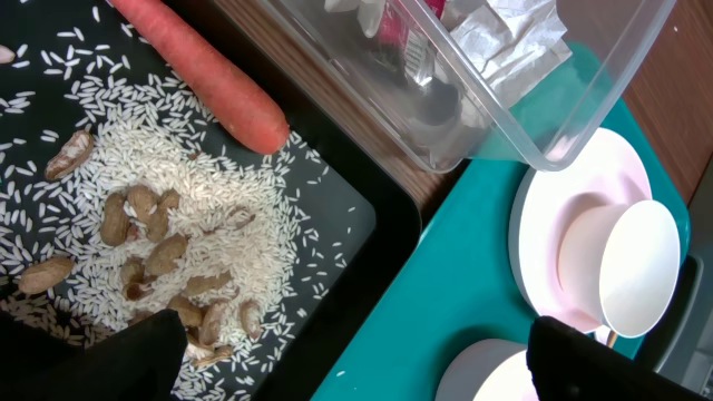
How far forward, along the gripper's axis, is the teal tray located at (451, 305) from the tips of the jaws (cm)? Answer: 15.1 centimetres
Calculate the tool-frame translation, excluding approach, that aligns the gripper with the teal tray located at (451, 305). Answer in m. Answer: right 0.075 metres / down 0.129 metres
